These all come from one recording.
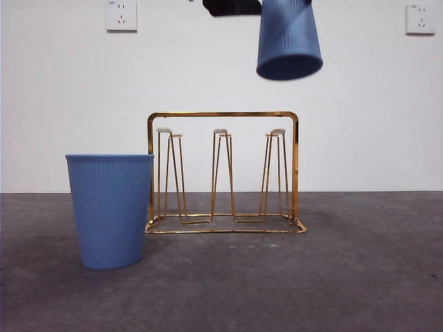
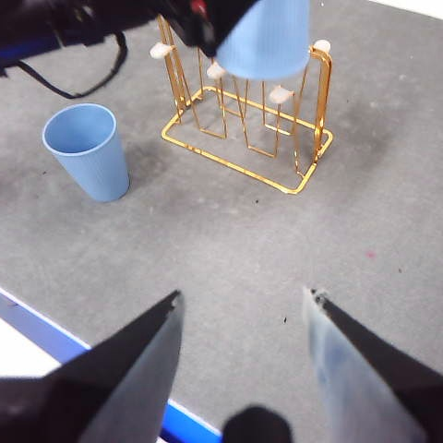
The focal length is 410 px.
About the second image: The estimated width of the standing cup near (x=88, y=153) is 8.0 cm.
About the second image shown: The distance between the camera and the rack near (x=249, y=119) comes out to 62.5 cm.
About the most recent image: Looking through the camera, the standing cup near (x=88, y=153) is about 45.7 cm away.
